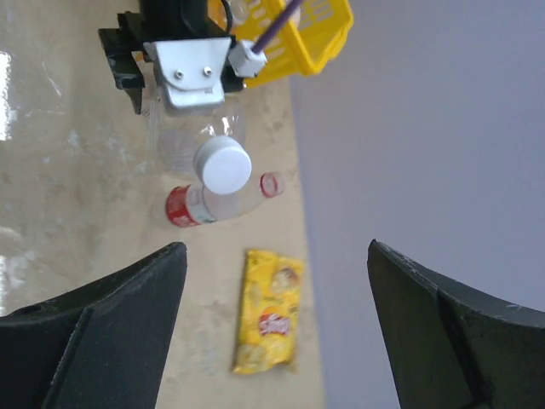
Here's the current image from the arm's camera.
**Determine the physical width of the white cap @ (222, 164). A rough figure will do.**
Approximately 4 centimeters

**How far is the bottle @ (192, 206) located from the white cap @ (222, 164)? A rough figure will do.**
Approximately 23 centimeters

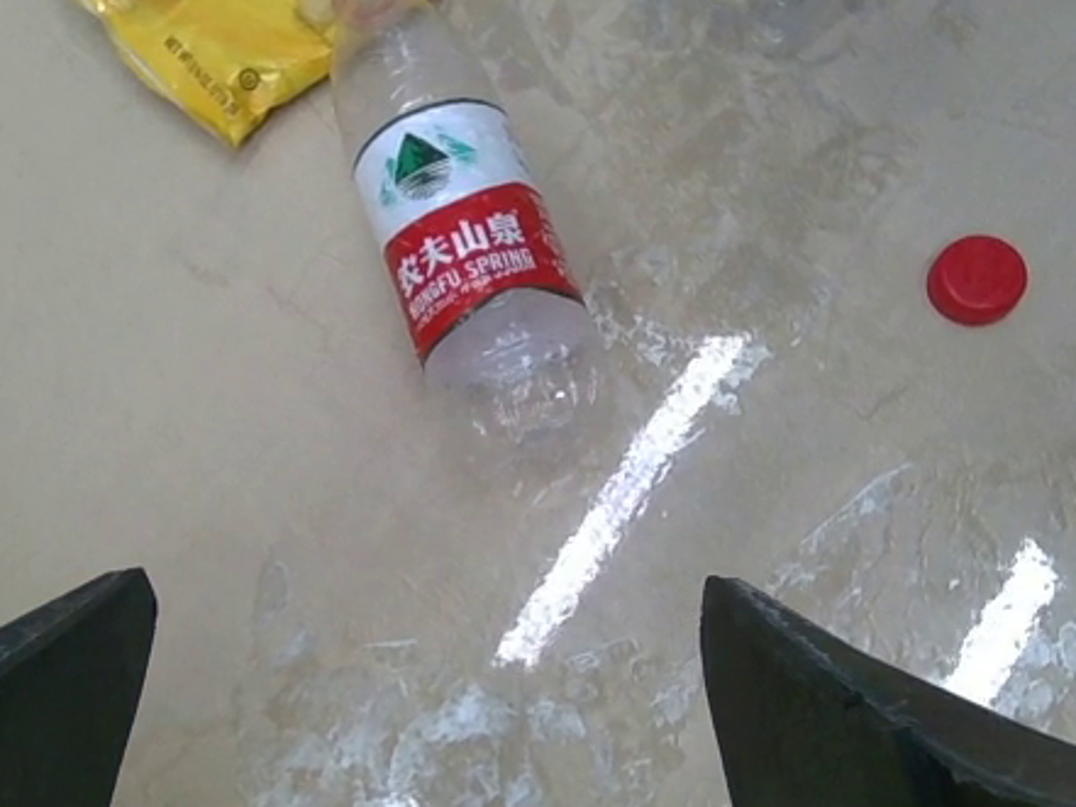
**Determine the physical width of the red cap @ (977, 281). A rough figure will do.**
Approximately 3 centimeters

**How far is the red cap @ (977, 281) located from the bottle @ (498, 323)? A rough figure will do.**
Approximately 18 centimeters

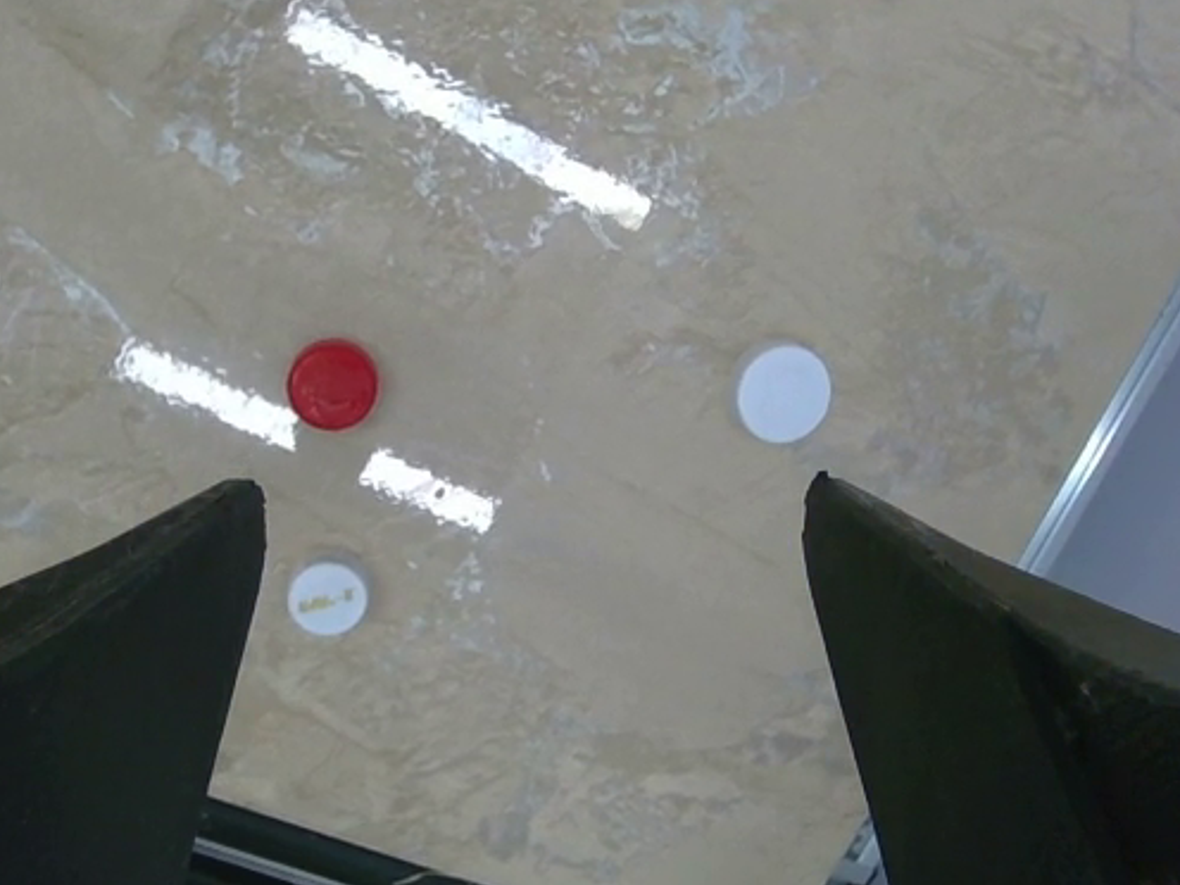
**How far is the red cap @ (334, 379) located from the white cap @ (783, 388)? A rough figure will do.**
Approximately 17 centimeters

